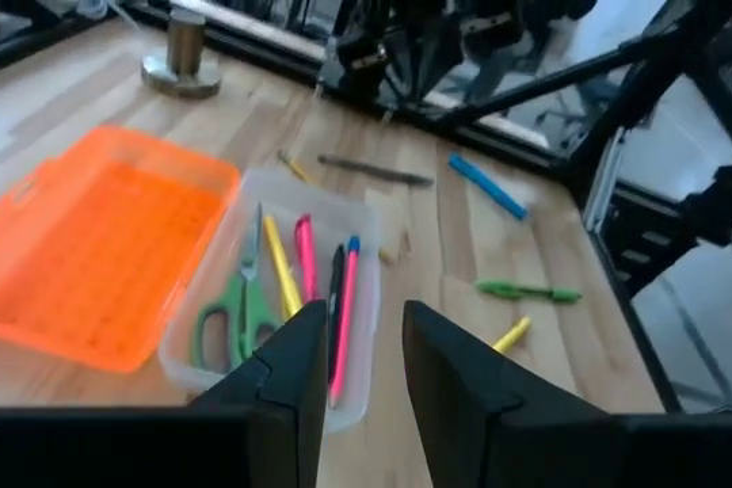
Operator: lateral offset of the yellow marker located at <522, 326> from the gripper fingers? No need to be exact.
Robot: Right: 17cm.
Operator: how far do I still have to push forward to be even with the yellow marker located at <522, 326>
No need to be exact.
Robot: 27cm.
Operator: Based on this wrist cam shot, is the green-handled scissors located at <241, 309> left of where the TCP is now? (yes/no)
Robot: Yes.
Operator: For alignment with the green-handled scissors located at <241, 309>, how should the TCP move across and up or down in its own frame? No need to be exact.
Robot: Left: 8cm, then down: 10cm.
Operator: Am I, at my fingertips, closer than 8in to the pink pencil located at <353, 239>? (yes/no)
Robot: No.
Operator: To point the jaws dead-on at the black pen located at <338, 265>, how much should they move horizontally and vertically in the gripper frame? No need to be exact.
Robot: Left: 1cm, then down: 9cm.
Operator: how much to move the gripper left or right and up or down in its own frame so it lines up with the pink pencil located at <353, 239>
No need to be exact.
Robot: Right: 1cm, then down: 8cm.
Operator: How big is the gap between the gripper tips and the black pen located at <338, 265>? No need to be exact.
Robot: 28cm.
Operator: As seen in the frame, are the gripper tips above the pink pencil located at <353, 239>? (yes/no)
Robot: No.
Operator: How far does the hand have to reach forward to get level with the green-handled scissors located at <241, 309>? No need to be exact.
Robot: 19cm.
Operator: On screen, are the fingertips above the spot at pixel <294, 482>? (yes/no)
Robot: Yes.
